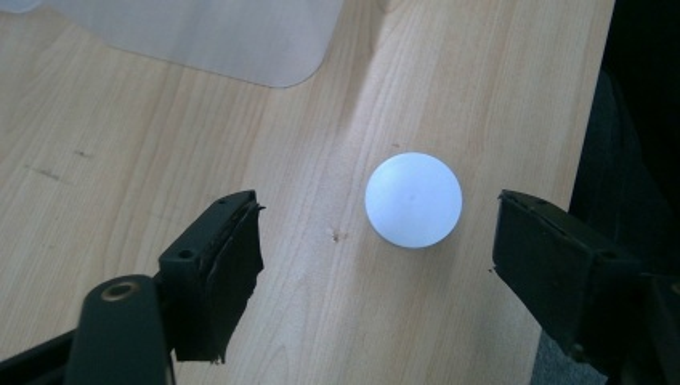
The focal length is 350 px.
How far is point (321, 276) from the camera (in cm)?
19.7
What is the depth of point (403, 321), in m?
0.187
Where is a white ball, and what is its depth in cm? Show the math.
Location: (414, 196)
Opposite edges: (366, 200), (461, 200)
Span in pixels = 461 − 366 = 95 px
Physical span ≈ 3.9 cm
Depth = focal length × physical span / span in pixels = 350 × 3.9 / 95 = 14.4 cm
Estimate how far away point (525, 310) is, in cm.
18.0
